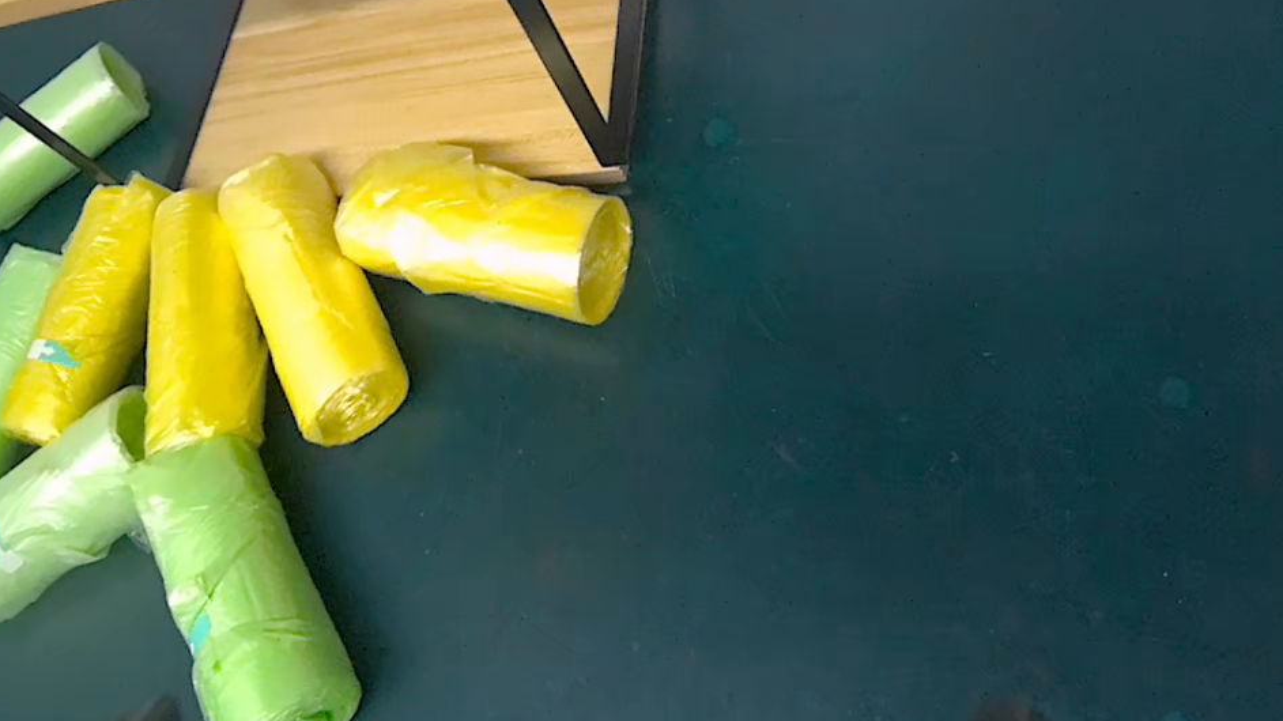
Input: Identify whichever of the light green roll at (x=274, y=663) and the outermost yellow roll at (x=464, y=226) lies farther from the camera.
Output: the outermost yellow roll
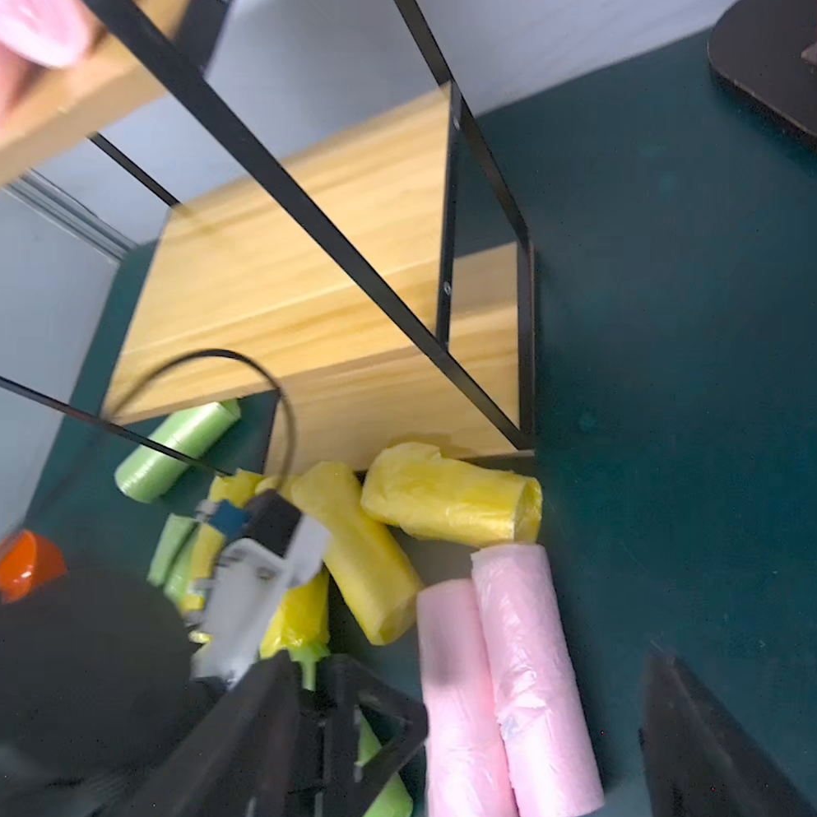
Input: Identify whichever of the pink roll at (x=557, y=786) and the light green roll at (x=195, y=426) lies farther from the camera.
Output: the light green roll
